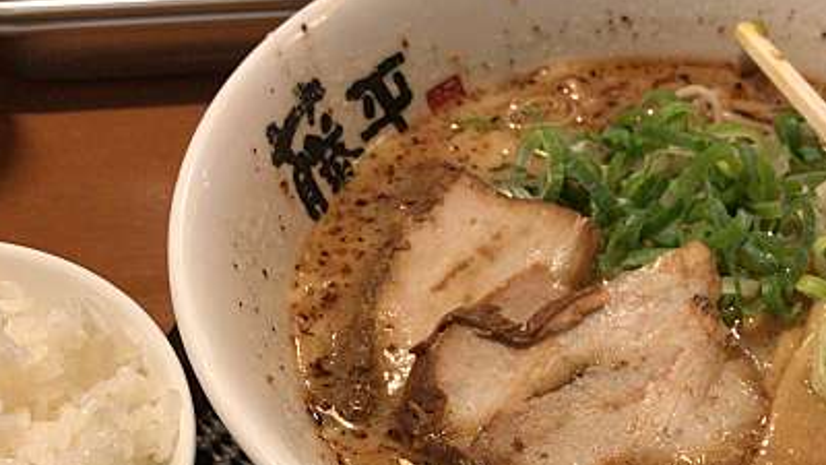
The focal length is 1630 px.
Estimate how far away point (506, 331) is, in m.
0.366
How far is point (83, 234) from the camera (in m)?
0.480
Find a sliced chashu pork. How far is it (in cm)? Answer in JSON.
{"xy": [591, 401], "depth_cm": 35.7}
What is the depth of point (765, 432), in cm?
36.1
